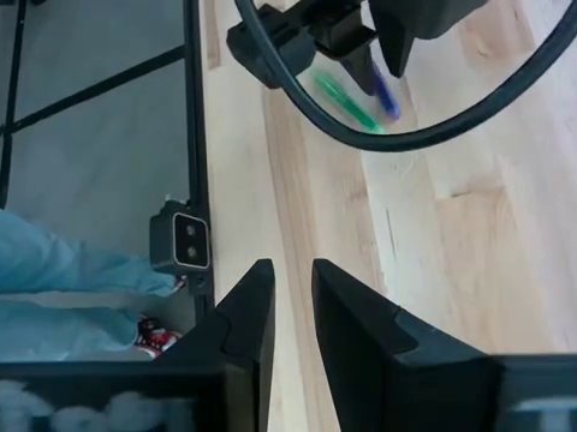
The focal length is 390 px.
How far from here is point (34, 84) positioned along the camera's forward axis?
1951mm

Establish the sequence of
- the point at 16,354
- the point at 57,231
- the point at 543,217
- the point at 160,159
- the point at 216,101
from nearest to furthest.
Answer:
the point at 543,217 → the point at 216,101 → the point at 16,354 → the point at 160,159 → the point at 57,231

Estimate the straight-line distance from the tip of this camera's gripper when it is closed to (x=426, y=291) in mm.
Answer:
189

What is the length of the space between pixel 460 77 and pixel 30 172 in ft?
6.625

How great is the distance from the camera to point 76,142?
1703 mm

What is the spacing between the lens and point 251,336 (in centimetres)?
6.6

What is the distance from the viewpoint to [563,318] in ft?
0.795

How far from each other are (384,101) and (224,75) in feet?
0.537

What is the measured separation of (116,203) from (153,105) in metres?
0.428

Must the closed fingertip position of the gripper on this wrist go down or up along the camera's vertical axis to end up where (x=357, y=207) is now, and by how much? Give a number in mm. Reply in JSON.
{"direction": "up", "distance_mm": 25}

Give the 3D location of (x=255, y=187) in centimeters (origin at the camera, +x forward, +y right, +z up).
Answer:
(34.1, -2.9, 2.5)

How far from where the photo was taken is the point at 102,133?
1.646 meters

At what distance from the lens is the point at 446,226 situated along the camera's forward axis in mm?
278

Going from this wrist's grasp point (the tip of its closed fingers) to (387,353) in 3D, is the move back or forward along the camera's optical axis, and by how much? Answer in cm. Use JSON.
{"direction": "back", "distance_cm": 4.6}

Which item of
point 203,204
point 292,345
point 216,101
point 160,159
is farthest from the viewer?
point 160,159

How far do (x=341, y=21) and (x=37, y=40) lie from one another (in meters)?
2.449

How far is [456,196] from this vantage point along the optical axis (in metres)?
0.280

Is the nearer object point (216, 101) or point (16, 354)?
point (216, 101)

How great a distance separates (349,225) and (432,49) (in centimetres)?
15.2

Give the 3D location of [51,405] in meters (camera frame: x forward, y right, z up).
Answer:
(0.035, -0.022, -0.018)

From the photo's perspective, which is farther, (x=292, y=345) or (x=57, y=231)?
(x=57, y=231)

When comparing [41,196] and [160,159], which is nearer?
[160,159]

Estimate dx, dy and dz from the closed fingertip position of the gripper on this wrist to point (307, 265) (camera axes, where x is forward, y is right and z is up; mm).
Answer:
(198, 11, -21)

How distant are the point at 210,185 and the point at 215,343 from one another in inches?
12.06

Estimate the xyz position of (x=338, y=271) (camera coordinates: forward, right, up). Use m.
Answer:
(0.101, 0.012, -0.014)

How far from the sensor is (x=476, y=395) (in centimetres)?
4.3

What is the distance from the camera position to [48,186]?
67.17 inches
